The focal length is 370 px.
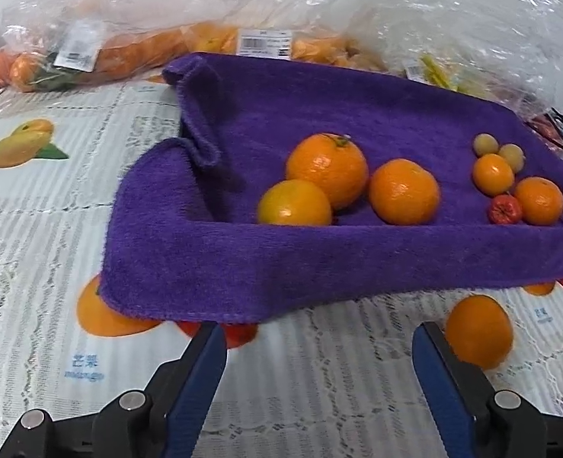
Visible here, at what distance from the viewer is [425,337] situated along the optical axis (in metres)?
0.096

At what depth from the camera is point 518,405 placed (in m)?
0.062

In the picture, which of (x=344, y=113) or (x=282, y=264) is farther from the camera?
(x=344, y=113)

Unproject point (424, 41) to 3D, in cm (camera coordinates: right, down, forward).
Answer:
(14.0, -19.2, 31.3)

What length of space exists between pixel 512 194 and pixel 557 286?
8.2 centimetres

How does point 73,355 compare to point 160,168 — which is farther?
point 160,168

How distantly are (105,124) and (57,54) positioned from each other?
95 millimetres

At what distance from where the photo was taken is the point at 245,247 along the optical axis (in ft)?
0.441

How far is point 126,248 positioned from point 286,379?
8.3 centimetres

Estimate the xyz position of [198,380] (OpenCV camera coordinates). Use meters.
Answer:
(-0.022, 0.038, 0.085)

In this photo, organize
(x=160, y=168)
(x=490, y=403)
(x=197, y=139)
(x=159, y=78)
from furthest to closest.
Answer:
(x=159, y=78) > (x=197, y=139) > (x=160, y=168) > (x=490, y=403)

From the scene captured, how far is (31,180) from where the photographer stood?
7.49 inches

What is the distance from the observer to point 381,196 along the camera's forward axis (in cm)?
19.4

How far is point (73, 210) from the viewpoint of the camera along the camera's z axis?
18.0 cm

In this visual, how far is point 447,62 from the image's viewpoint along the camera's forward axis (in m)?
0.316

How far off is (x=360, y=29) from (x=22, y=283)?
0.360 m

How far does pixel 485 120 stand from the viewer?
1.099 ft
